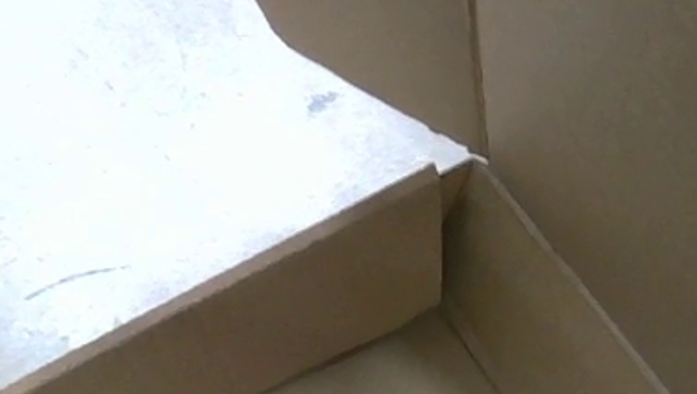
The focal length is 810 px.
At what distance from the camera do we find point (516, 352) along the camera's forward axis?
0.197 m

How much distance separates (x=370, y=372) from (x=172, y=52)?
4.92 inches

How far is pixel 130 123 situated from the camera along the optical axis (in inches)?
10.18

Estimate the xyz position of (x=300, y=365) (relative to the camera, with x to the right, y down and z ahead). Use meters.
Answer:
(-0.014, 0.047, 0.220)

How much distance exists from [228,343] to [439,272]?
58 millimetres

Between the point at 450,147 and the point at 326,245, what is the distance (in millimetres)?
92

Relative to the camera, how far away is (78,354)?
0.556 feet

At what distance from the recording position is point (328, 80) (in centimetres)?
27.0

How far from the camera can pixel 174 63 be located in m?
0.268

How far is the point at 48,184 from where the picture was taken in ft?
0.815

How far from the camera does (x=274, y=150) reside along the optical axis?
10.16 inches

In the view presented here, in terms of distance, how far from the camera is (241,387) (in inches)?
8.47

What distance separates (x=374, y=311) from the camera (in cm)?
21.4

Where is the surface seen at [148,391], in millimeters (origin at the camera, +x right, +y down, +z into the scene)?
(-50, 48, 192)

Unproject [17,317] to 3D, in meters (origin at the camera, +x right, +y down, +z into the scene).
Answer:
(-0.100, 0.036, 0.231)

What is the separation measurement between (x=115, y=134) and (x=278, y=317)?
0.098 meters
